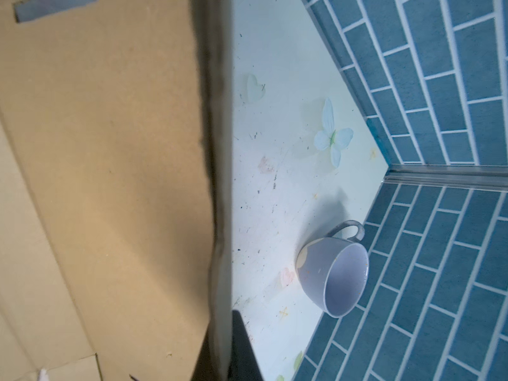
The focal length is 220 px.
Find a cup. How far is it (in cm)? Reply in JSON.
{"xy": [333, 259], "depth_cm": 32.3}
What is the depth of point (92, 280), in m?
0.166
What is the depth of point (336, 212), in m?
0.440
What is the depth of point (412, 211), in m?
0.504
